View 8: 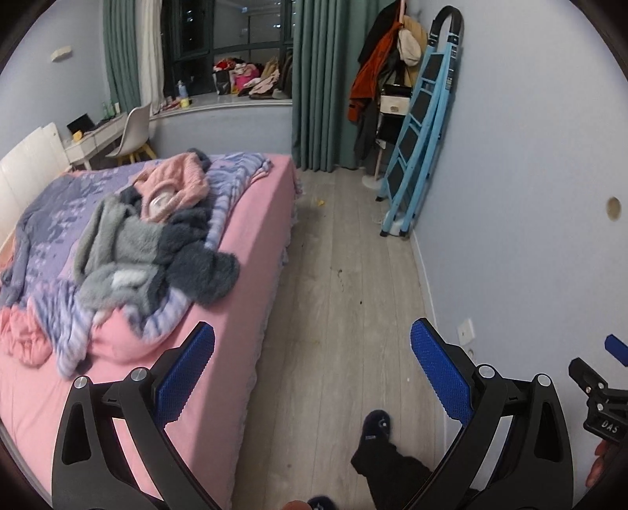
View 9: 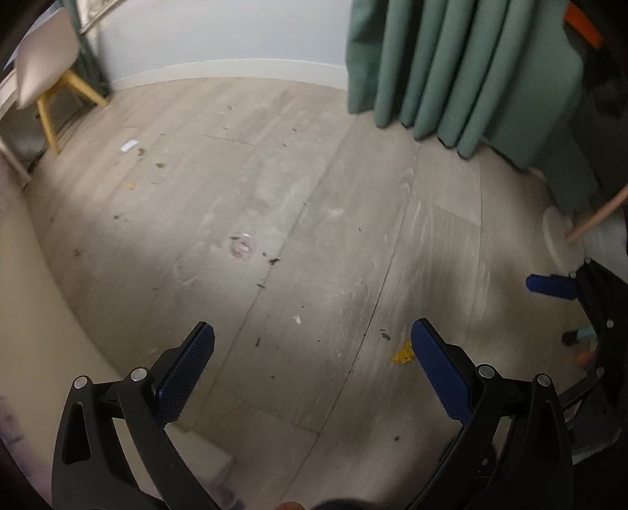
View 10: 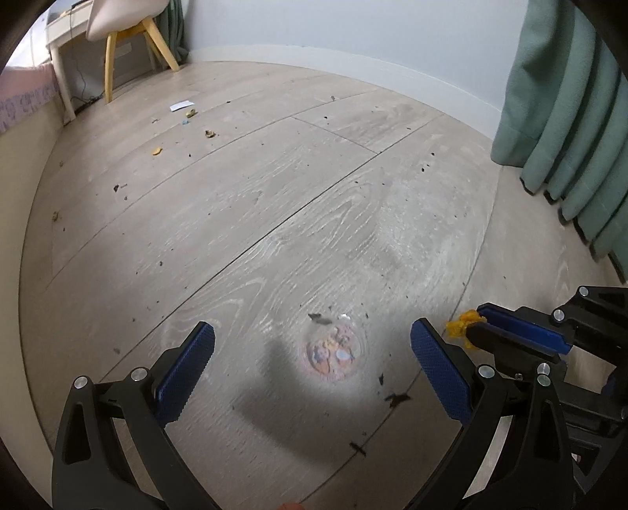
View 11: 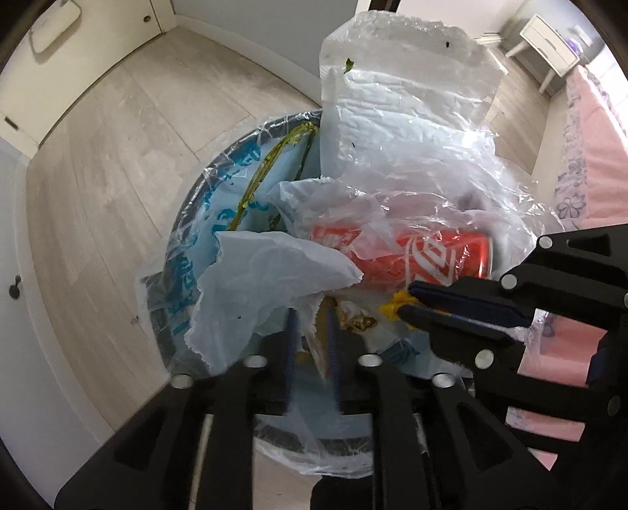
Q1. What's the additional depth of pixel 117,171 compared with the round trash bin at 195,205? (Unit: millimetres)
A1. 312

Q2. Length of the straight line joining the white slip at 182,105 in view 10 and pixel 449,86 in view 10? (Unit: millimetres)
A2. 635

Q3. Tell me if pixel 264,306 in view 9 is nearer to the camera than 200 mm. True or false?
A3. false

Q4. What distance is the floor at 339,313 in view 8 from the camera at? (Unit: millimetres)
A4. 1128

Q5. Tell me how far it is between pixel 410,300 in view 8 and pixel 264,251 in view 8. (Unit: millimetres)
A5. 784

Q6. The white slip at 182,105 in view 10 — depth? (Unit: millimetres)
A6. 434

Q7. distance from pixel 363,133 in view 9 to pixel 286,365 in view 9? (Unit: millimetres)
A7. 498

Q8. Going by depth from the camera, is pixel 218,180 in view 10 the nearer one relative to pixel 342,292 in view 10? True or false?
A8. false

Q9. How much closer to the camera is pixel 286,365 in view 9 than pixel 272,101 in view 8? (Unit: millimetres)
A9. 1440

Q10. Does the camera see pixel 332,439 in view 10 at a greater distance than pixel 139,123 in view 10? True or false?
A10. false

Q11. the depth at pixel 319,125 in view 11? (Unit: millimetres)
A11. 160

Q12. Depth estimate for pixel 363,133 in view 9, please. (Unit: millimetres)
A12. 504

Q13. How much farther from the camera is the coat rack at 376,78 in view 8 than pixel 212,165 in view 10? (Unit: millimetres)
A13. 918

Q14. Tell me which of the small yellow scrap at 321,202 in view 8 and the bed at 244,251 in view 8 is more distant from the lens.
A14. small yellow scrap

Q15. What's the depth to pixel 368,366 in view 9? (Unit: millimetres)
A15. 314

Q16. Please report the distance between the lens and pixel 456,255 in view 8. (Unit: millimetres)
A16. 912

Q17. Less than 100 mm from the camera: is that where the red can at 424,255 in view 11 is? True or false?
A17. false

